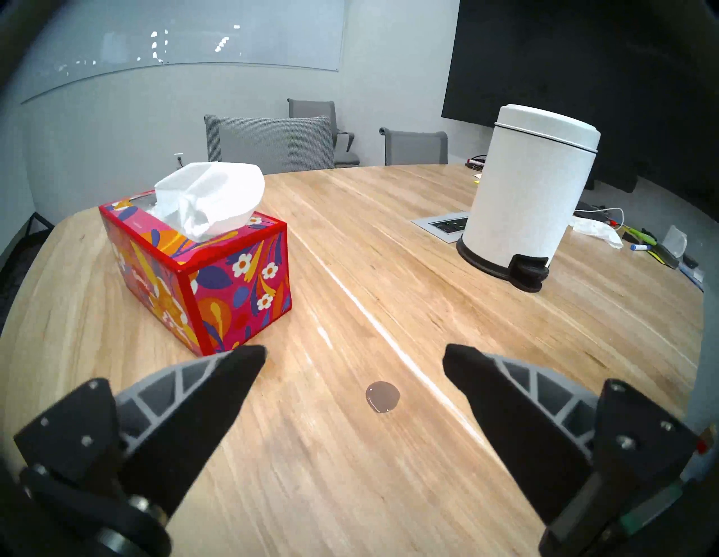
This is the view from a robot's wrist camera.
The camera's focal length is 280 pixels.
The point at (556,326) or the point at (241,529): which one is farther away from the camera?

The point at (556,326)

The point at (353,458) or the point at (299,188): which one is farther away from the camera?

The point at (299,188)

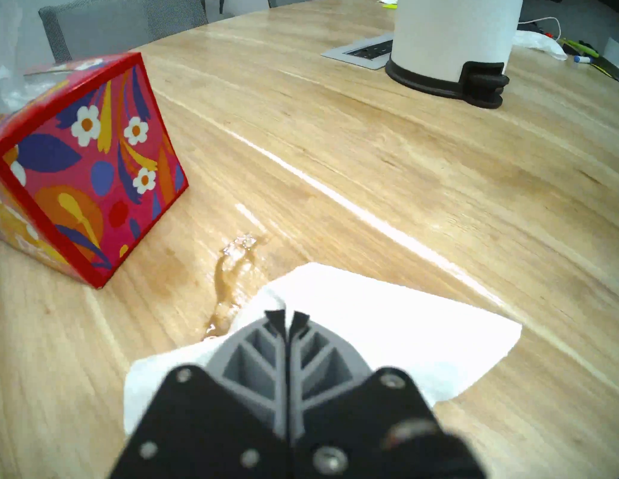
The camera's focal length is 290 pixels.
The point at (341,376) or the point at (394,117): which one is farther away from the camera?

The point at (394,117)

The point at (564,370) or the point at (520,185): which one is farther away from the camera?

The point at (520,185)

